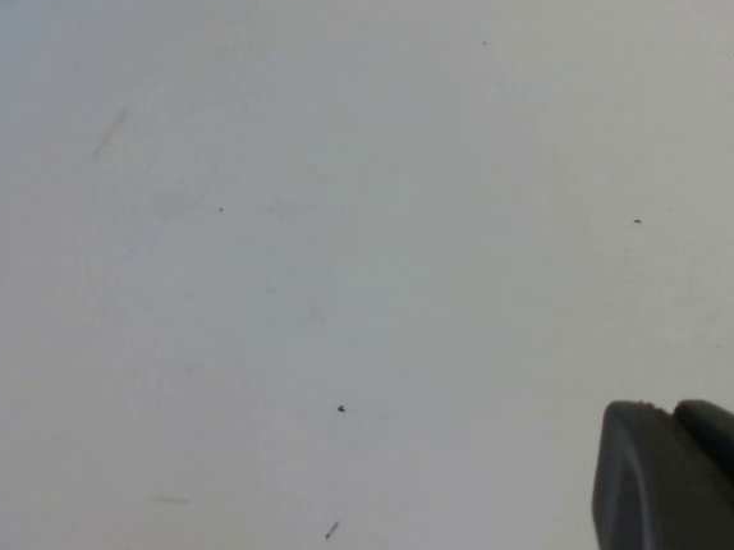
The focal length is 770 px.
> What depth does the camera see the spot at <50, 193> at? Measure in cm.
42.8 cm
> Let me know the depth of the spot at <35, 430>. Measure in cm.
31.2 cm
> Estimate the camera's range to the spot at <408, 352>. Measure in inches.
12.7 in
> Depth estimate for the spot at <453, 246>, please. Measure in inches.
14.5 in
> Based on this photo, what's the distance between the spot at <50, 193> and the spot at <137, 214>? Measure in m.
0.057 m
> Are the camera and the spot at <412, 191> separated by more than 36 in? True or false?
False
